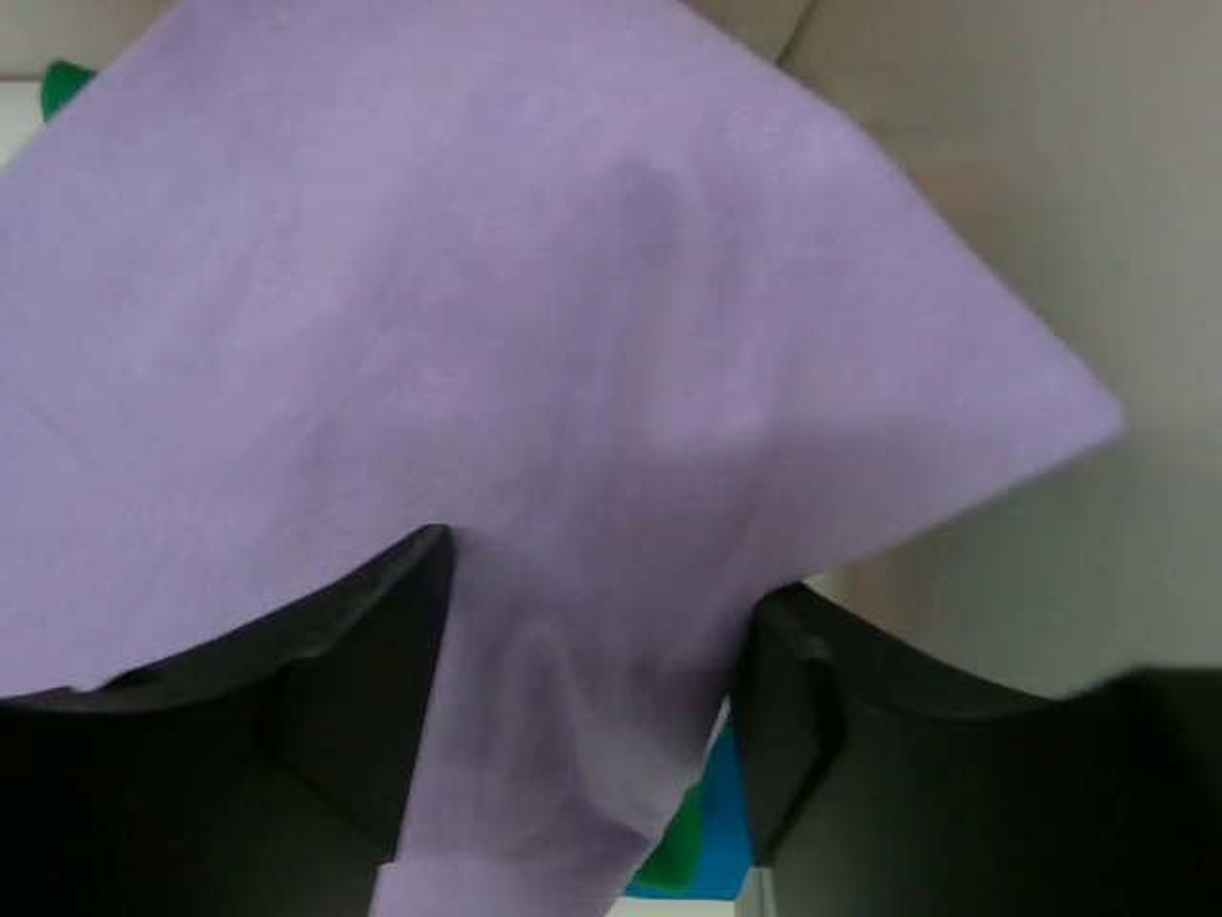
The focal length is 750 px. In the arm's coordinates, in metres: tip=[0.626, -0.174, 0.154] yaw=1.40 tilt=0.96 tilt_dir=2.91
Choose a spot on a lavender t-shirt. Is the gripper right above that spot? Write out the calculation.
Lavender t-shirt: pixel (575, 325)
Going straight down, the gripper lands at: (579, 553)
Offset right in the picture ≈ -0.002 m
Offset up in the picture ≈ 0.044 m
Picture right, in the arm's axes = (cos(yaw), sin(yaw)) = (cos(1.40), sin(1.40)) = (0.170, 0.985)
Picture up, in the arm's axes = (-sin(yaw), cos(yaw)) = (-0.985, 0.170)
Move = offset right × picture right + offset up × picture up = -0.002 × (0.170, 0.985) + 0.044 × (-0.985, 0.170) = (-0.044, 0.006) m
Goal = tip + move = (0.626, -0.174) + (-0.044, 0.006) = (0.582, -0.168) m
Length of the move = √((-0.044)² + 0.006²) = 0.044 m
Lined up (within 0.02 m)? 0.044 ≥ 0.02, so no
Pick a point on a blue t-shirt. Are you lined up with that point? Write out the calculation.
Blue t-shirt: pixel (720, 841)
Going straight down, the gripper lands at: (579, 553)
Offset right in the picture ≈ 0.053 m
Offset up in the picture ≈ -0.099 m
Picture right, in the arm's axes = (cos(yaw), sin(yaw)) = (cos(1.40), sin(1.40)) = (0.170, 0.985)
Picture up, in the arm's axes = (-sin(yaw), cos(yaw)) = (-0.985, 0.170)
Move = offset right × picture right + offset up × picture up = 0.053 × (0.170, 0.985) + (-0.099) × (-0.985, 0.170) = (0.107, 0.035) m
Goal = tip + move = (0.626, -0.174) + (0.107, 0.035) = (0.733, -0.139) m
Length of the move = √(0.107² + 0.035²) = 0.113 m
Lined up (within 0.02 m)? 0.113 ≥ 0.02, so no
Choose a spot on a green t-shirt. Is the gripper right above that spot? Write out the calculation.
Green t-shirt: pixel (667, 870)
Going straight down, the gripper lands at: (579, 553)
Offset right in the picture ≈ 0.028 m
Offset up in the picture ≈ -0.090 m
Picture right, in the arm's axes = (cos(yaw), sin(yaw)) = (cos(1.40), sin(1.40)) = (0.170, 0.985)
Picture up, in the arm's axes = (-sin(yaw), cos(yaw)) = (-0.985, 0.170)
Move = offset right × picture right + offset up × picture up = 0.028 × (0.170, 0.985) + (-0.090) × (-0.985, 0.170) = (0.093, 0.012) m
Goal = tip + move = (0.626, -0.174) + (0.093, 0.012) = (0.719, -0.162) m
Length of the move = √(0.093² + 0.012²) = 0.094 m
Lined up (within 0.02 m)? 0.094 ≥ 0.02, so no
